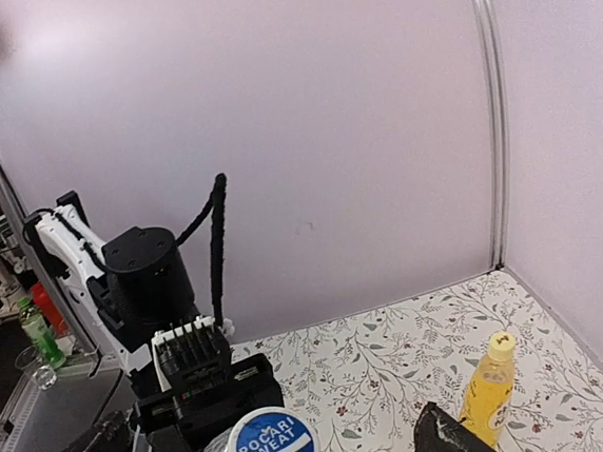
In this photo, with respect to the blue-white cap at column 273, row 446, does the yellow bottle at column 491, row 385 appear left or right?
right
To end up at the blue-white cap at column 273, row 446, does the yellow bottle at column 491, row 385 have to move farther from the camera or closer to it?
closer
